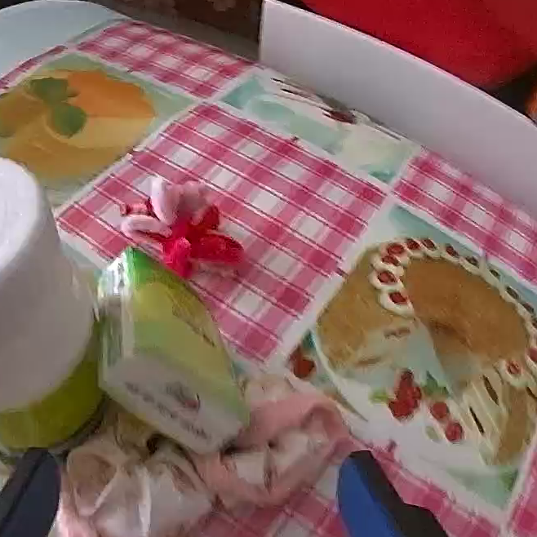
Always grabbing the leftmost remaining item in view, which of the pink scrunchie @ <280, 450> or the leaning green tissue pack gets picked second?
The pink scrunchie
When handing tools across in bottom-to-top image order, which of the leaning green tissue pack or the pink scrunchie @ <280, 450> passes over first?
The pink scrunchie
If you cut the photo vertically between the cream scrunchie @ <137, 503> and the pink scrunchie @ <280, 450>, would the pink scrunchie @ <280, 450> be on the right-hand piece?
Yes
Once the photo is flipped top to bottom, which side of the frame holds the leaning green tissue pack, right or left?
Left
